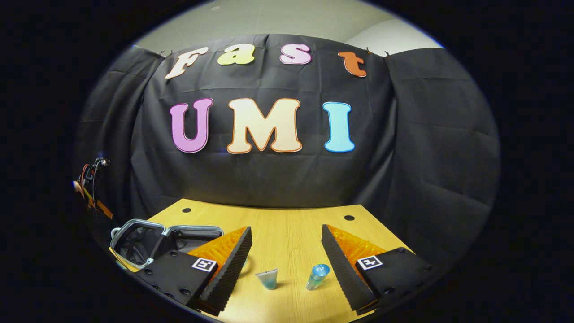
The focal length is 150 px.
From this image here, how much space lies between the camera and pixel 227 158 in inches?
26.56

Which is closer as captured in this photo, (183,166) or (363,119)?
(183,166)

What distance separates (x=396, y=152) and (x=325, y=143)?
559 mm

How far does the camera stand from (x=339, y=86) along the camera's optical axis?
2.316ft

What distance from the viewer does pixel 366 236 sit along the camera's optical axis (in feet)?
1.556

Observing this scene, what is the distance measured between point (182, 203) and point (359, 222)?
0.985 m

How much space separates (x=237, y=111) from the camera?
2.131ft

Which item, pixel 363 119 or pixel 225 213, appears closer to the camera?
pixel 225 213

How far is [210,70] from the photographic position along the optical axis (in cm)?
59.1

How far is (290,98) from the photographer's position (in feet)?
2.257

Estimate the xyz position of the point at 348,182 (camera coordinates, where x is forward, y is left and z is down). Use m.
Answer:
(0.757, -0.348, 0.104)

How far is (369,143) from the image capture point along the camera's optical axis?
73.7 centimetres

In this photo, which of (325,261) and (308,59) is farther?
(308,59)

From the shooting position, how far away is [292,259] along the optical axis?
1.266 feet

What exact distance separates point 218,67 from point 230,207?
0.948 m

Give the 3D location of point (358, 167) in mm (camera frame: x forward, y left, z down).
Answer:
(748, -406, 10)

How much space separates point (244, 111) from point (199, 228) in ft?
2.061
